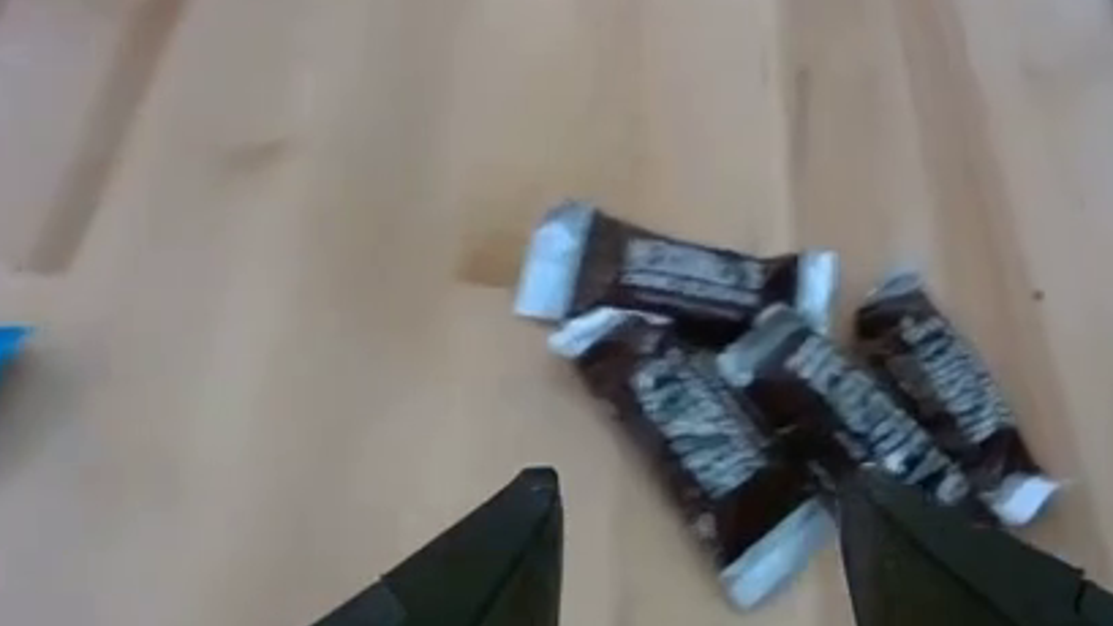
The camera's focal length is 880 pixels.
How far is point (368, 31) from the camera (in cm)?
25.6
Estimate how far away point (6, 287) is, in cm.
19.8
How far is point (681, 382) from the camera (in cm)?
20.2
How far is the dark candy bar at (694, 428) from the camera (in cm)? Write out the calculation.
Real size ~ 7.5 cm
Edges: (608, 307), (797, 573)
Apparent size = sqrt((797 - 608)**2 + (573 - 307)**2) = 326 px
Distance from the camera = focal length * real size / apparent size = 880 * 7.5 / 326 = 20.2 cm
